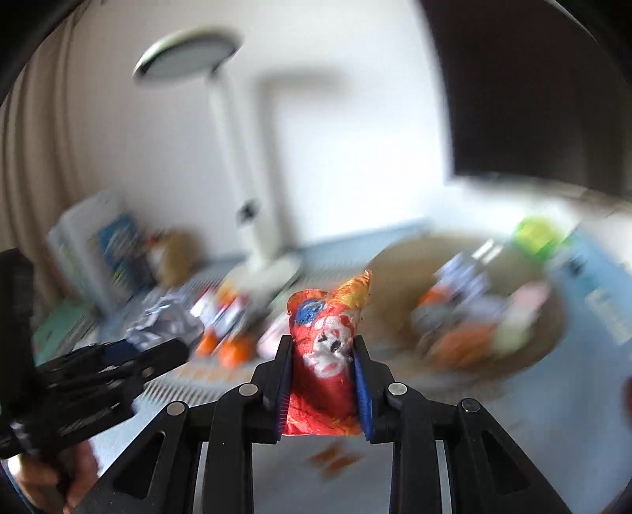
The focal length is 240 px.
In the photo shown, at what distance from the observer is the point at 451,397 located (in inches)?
8.09

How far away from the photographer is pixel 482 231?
456mm

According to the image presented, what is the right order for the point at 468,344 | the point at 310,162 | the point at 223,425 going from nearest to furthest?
the point at 223,425, the point at 468,344, the point at 310,162

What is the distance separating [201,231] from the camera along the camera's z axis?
0.56 meters

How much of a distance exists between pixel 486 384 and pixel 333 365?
0.722ft

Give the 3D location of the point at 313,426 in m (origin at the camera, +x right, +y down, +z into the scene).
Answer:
(-0.003, 0.066, 0.096)

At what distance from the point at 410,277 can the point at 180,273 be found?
1.692ft

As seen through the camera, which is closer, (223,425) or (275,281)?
(223,425)

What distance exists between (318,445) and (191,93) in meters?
0.68

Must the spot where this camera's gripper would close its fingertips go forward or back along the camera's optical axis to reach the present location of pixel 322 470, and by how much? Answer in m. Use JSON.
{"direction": "forward", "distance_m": 0.040}

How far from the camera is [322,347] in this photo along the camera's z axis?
0.341 feet

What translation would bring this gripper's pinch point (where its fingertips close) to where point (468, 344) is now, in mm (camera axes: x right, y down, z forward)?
(157, 32, 87)

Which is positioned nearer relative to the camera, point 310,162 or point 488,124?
point 488,124

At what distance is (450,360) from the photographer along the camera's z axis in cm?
22.2

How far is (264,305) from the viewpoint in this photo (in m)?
0.37

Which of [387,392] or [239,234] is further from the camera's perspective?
[239,234]

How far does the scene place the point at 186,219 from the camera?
544 mm

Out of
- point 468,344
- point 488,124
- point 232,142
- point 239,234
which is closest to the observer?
point 468,344

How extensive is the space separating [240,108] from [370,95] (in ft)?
0.86

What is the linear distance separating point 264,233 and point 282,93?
296mm

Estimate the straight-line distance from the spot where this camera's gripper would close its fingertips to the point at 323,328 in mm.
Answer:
23

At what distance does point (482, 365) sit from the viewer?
0.705 feet

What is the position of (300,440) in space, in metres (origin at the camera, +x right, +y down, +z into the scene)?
(-0.018, 0.156, 0.200)

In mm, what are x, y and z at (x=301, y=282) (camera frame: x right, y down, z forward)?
(-33, 5, 451)

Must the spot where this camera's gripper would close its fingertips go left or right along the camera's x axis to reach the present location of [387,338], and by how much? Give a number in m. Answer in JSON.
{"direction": "right", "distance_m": 0.075}

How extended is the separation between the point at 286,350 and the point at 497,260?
1.127 ft

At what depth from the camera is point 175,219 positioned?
547mm
